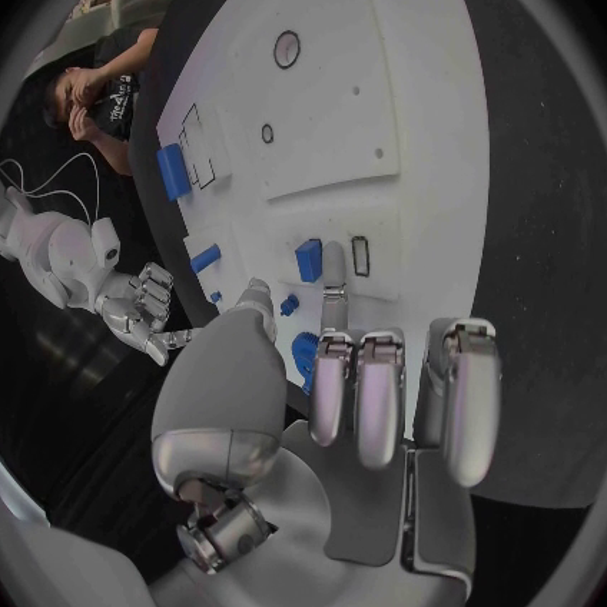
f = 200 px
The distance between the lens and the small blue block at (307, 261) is fourteen centimetres.
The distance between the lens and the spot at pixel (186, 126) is fifteen centimetres.
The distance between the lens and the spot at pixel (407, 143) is nine centimetres.
